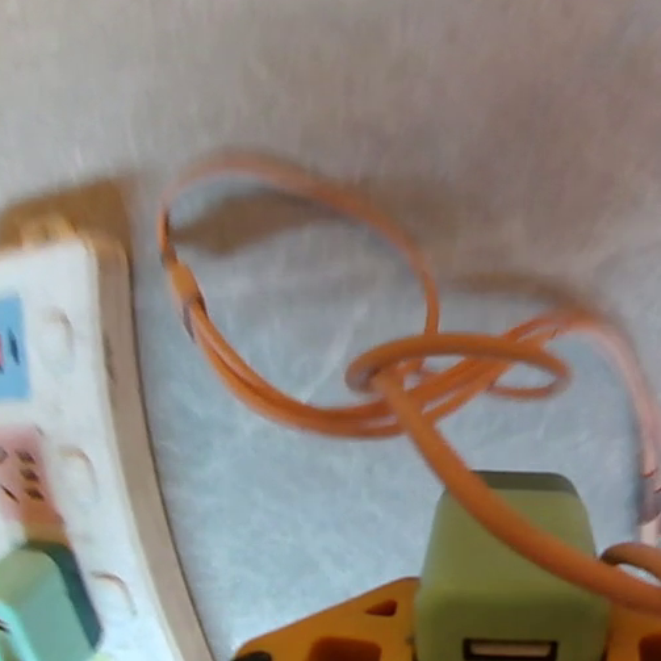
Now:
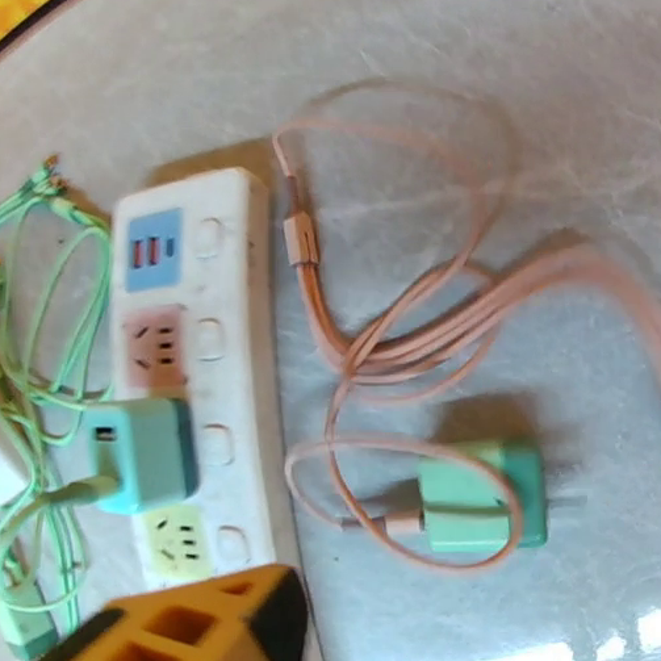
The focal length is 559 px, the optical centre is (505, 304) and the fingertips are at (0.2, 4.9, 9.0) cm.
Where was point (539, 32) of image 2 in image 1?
[488, 39]
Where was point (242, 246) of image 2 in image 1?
[98, 355]
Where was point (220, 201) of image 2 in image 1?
[65, 291]
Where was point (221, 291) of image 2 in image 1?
[81, 416]
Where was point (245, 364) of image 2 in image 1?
[124, 507]
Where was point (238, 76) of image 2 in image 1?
[92, 84]
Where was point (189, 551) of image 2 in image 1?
out of view
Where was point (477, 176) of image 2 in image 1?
[399, 243]
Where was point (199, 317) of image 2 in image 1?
[61, 446]
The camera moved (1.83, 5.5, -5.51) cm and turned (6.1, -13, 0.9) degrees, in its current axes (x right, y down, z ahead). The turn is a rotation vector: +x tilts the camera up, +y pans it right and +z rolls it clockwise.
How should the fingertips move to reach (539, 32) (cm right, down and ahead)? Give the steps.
Same point in image 1: (488, 39)
Lens distortion: too large to triangulate
Depth by eye ≈ 24.5 cm
Right of the camera ≈ 1.6 cm
Down from the camera ≈ -13.2 cm
Offset = (right, down, depth) - fingertips = (1.6, -13.2, 24.5) - (0.2, 4.9, 9.0) = (1.4, -18.1, 15.5) cm
Between the fingers? no
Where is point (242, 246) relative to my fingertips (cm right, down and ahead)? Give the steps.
Same point in image 1: (98, 355)
Lens distortion: too large to triangulate
Depth by eye ≈ 20.3 cm
Right of the camera ≈ -10.5 cm
Down from the camera ≈ -2.3 cm
Offset = (right, down, depth) - fingertips = (-10.5, -2.3, 20.3) - (0.2, 4.9, 9.0) = (-10.7, -7.2, 11.3) cm
Between the fingers? no
